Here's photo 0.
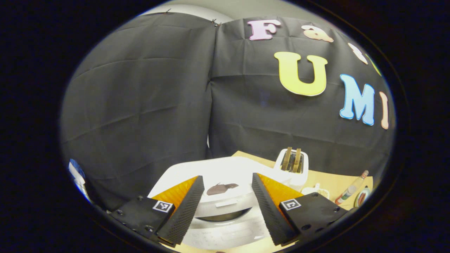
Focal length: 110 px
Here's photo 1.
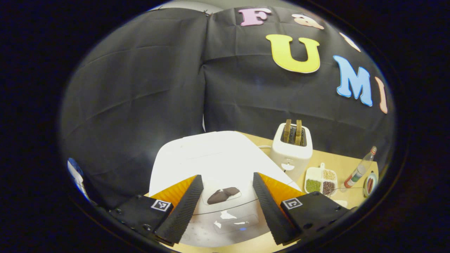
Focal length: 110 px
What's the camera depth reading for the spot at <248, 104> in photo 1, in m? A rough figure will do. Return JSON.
{"result_m": 0.61}
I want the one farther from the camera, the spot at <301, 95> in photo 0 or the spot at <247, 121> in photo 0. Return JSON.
{"result": "spot at <247, 121> in photo 0"}
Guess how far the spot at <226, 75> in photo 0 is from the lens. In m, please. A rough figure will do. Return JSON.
{"result_m": 0.67}
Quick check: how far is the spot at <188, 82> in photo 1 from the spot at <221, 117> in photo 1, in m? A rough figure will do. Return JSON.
{"result_m": 0.34}
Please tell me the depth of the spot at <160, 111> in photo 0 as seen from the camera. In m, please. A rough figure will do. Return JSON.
{"result_m": 0.51}
